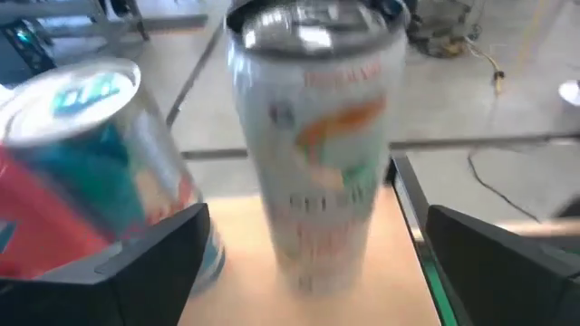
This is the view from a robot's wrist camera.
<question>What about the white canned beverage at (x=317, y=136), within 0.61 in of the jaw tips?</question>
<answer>No.</answer>
